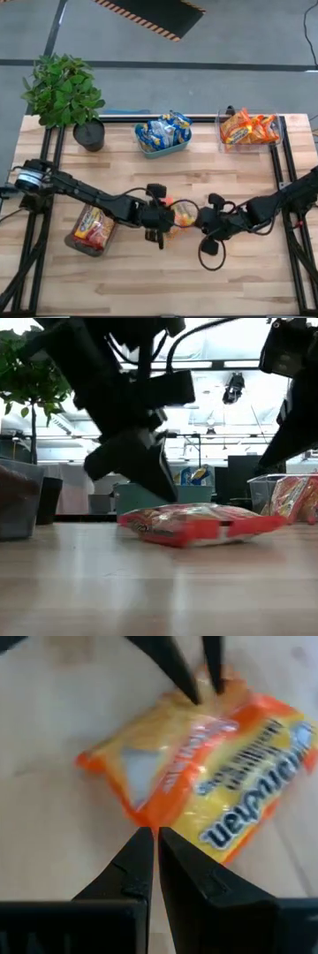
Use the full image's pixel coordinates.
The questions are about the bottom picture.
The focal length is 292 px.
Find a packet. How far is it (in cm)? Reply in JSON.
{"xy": [214, 776], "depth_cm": 15.5}
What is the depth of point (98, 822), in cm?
18.7
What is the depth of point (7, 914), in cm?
3.5
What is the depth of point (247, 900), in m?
0.058
